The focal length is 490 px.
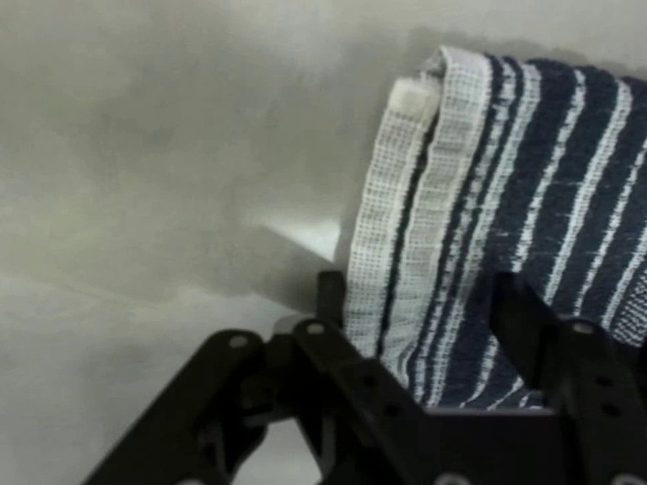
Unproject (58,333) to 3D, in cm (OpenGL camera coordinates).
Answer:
(-8.1, -2.8, -15.2)

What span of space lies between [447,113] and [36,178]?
4.41 inches

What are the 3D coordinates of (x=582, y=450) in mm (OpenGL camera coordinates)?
(41, -33, -78)

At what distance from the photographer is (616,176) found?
172 mm

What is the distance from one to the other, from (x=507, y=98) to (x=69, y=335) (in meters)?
0.15

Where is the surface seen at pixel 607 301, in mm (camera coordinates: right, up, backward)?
(116, -24, -200)

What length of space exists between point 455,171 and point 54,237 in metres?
0.12

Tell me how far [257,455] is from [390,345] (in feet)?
0.26

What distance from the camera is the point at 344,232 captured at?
165 mm

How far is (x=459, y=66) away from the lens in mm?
136

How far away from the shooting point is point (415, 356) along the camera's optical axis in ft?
0.59

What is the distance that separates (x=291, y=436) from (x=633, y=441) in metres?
0.15

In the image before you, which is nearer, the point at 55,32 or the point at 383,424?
the point at 383,424

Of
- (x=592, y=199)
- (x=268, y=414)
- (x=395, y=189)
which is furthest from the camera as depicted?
(x=592, y=199)

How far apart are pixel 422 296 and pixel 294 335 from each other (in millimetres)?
62

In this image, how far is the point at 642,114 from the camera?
0.530 ft

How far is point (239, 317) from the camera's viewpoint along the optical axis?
16.9 centimetres

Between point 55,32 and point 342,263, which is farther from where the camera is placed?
point 342,263

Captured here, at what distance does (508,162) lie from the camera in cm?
15.4

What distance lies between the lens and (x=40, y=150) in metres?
0.13

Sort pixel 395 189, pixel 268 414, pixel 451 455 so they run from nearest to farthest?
pixel 451 455 < pixel 268 414 < pixel 395 189

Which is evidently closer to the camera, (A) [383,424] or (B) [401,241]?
(A) [383,424]

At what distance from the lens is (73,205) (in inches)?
5.37
